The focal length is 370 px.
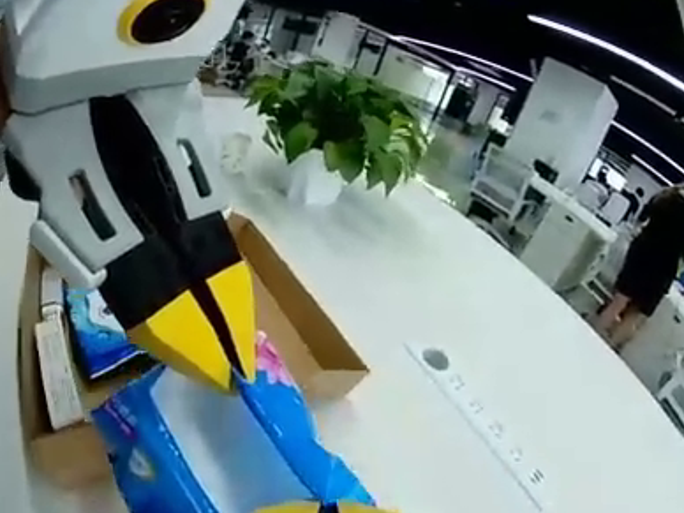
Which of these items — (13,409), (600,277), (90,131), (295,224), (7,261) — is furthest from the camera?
(600,277)

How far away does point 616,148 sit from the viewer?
5.148m

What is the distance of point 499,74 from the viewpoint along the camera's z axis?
528.4cm

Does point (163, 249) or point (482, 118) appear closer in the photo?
point (163, 249)

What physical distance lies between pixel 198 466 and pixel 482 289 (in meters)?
0.706

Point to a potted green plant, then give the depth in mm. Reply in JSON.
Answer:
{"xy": [337, 118], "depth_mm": 655}

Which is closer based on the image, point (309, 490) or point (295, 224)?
point (309, 490)

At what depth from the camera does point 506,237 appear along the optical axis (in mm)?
3273

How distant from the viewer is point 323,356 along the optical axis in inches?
15.44

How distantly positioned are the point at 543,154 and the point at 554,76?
128.3cm

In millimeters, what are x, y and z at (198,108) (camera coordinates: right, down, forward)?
(-58, -65, 140)

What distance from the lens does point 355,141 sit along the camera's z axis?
683 mm

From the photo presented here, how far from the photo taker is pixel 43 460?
0.163m

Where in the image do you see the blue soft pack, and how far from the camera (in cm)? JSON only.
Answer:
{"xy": [196, 462], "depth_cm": 11.0}

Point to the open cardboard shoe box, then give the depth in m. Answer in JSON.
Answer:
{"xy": [311, 334], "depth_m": 0.413}

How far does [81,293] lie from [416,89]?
6.543 m

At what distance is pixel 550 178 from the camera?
4.649 meters

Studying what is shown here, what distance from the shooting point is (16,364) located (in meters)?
0.264

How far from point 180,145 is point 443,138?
5.744m

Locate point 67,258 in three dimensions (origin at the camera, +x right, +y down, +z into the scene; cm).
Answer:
(-8.5, -0.4, 9.4)
